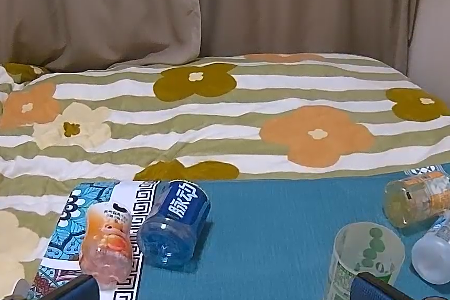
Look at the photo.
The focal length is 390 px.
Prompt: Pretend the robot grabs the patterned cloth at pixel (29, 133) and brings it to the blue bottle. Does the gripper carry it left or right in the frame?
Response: right

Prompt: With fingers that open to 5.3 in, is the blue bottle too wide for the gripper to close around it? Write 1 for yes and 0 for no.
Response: 0

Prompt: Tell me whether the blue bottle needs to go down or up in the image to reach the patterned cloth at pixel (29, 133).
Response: up

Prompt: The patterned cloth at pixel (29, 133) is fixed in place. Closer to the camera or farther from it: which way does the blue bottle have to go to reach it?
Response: farther

